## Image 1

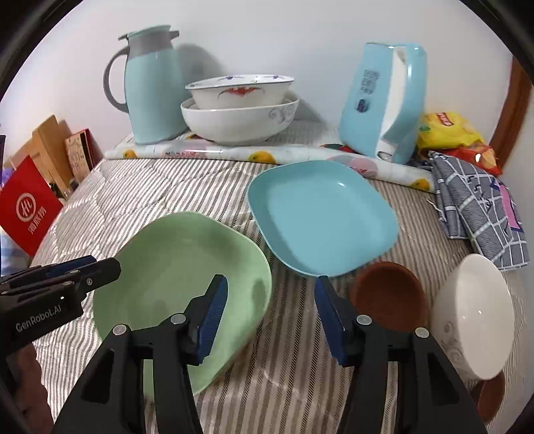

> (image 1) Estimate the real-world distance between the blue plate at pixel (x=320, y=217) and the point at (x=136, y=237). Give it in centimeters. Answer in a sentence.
A straight line from the blue plate at pixel (x=320, y=217) to the point at (x=136, y=237) would be 18.4 cm long.
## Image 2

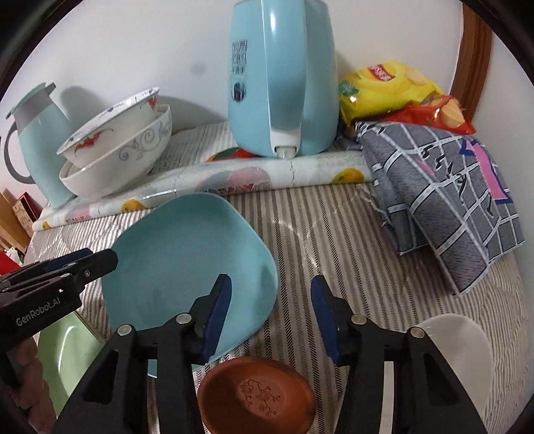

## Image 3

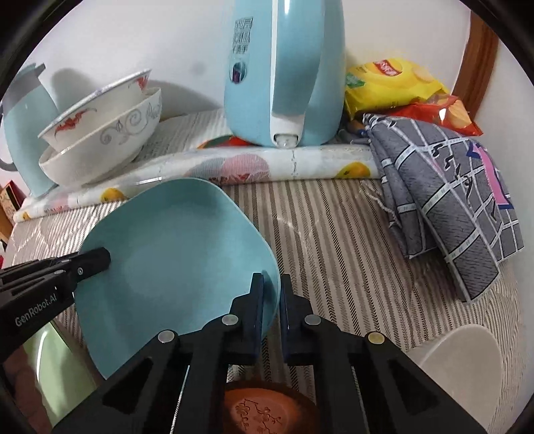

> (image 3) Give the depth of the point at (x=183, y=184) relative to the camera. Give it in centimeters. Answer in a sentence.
The camera is separated from the point at (x=183, y=184) by 15.1 cm.
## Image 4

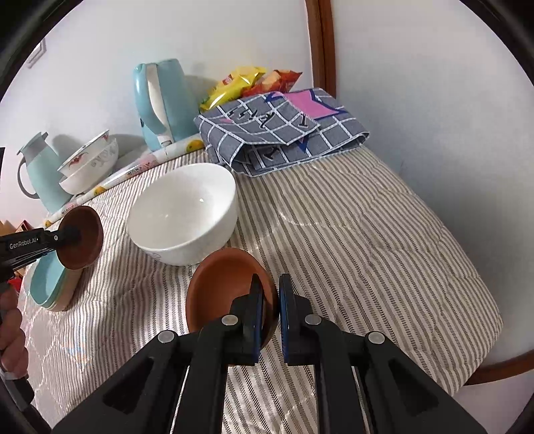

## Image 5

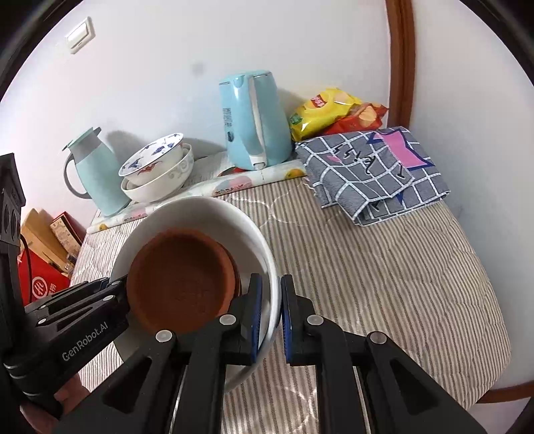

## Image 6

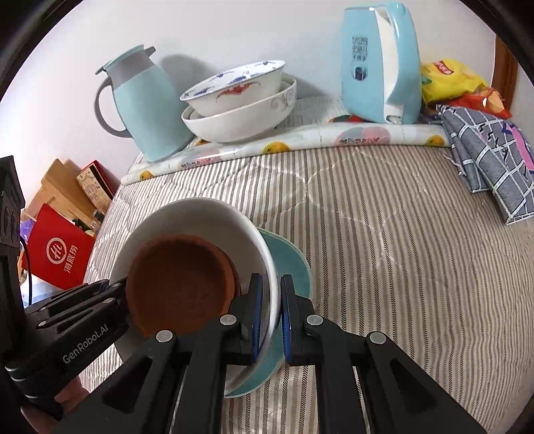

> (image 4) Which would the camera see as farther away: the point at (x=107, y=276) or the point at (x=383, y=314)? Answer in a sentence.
Depth comparison of the point at (x=107, y=276) and the point at (x=383, y=314): the farther is the point at (x=107, y=276).
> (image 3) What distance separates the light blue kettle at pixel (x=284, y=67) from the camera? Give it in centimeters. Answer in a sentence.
In camera coordinates, the light blue kettle at pixel (x=284, y=67) has a depth of 10.0 cm.
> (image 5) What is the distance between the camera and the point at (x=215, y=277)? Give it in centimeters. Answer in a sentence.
The point at (x=215, y=277) is at a depth of 11.9 cm.
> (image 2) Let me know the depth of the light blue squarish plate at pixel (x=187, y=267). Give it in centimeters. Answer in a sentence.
Measured from the camera, the light blue squarish plate at pixel (x=187, y=267) is 16.0 cm away.
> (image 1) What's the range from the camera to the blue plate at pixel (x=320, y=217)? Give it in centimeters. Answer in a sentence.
Along the camera's viewing axis, the blue plate at pixel (x=320, y=217) is 21.6 cm out.
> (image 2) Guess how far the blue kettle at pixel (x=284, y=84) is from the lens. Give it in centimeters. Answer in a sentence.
From the lens, the blue kettle at pixel (x=284, y=84) is about 11.9 cm away.
